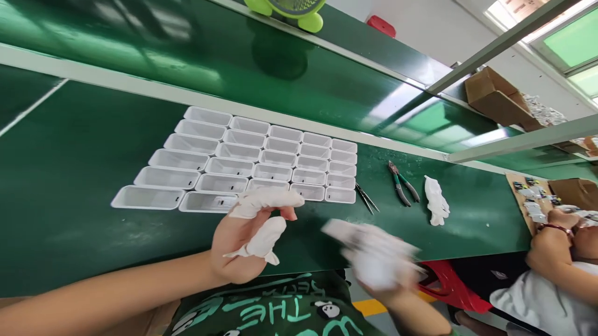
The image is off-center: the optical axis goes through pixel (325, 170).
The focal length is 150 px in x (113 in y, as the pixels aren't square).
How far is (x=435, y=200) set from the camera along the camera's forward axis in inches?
14.77

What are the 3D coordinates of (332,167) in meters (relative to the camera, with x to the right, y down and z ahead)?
(0.015, -0.010, 0.336)

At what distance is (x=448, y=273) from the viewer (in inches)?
30.24

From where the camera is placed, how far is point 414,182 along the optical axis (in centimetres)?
40.0

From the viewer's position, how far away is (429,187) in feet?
1.293

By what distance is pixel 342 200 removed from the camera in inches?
11.67

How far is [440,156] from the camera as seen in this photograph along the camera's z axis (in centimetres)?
48.8

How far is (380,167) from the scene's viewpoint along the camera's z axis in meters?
0.373

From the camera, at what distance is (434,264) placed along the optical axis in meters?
0.786

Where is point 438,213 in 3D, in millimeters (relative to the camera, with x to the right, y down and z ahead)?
(284, 144, 368)

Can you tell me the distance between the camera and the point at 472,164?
0.563m
